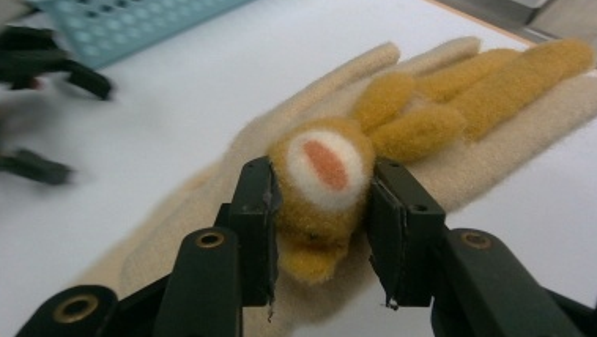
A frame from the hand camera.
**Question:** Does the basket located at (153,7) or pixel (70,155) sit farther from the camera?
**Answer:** the basket located at (153,7)

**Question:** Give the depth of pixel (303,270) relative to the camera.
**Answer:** ~10.0 cm

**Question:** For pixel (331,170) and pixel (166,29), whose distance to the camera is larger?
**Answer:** pixel (166,29)

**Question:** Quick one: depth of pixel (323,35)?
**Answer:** ~37.8 cm

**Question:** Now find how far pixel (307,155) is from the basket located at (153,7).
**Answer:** ~31.9 cm

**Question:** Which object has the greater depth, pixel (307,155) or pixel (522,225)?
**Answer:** pixel (522,225)

